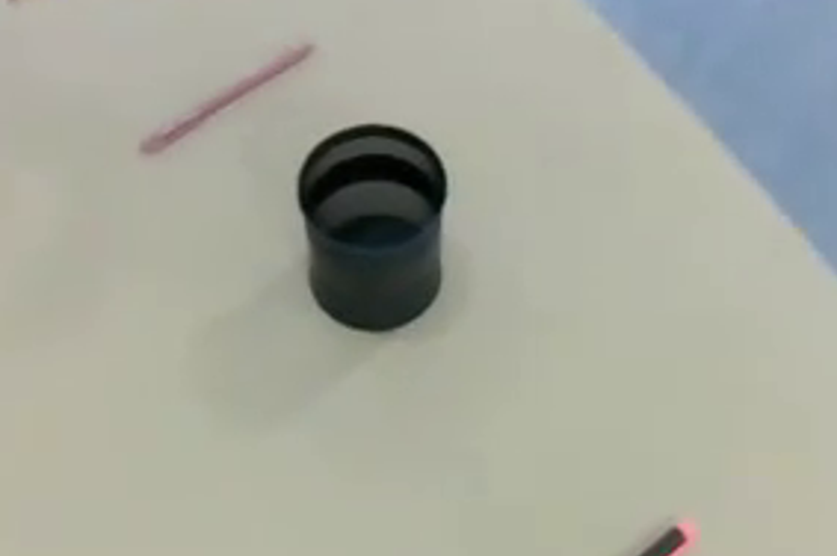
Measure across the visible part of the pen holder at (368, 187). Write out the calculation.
Actual size ≈ 12.1 cm
Edge pixels: (371, 125), (371, 329)
Size in the image = 329 − 125 = 204 px
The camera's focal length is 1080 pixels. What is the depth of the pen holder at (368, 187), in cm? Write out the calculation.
Distance = focal length × actual size ÷ size in the image = 1080 × 12.1 ÷ 204 = 64.1 cm
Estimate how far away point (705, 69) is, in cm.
187.2
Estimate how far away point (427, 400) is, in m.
0.63
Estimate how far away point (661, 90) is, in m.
0.71
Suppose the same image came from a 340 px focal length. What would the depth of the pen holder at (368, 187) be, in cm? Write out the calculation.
Distance = focal length × actual size ÷ size in the image = 340 × 12.1 ÷ 204 = 20.2 cm
